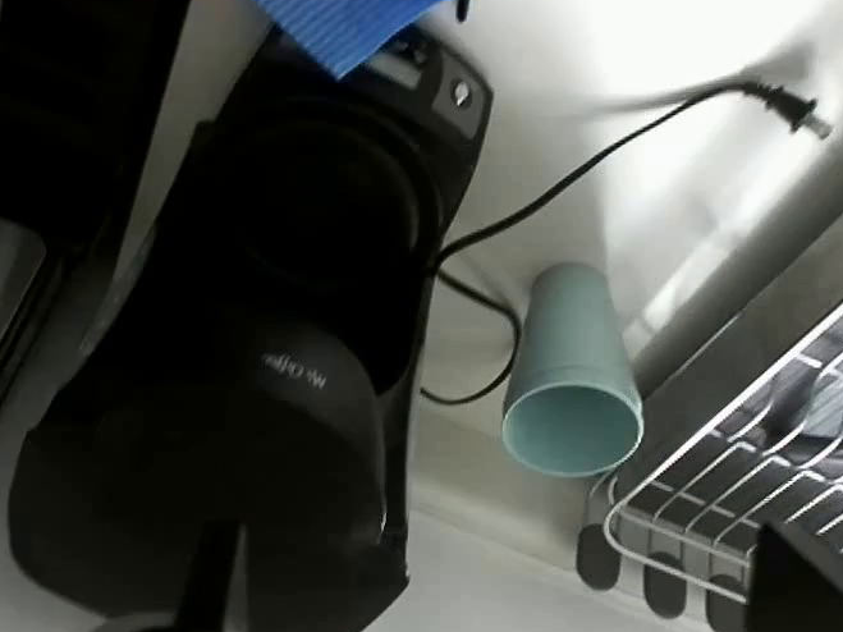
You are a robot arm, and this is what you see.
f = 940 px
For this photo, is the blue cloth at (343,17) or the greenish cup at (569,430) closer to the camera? blue cloth
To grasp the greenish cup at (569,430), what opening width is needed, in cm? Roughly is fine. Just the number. 8
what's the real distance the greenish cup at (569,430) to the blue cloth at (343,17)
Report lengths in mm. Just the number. 298
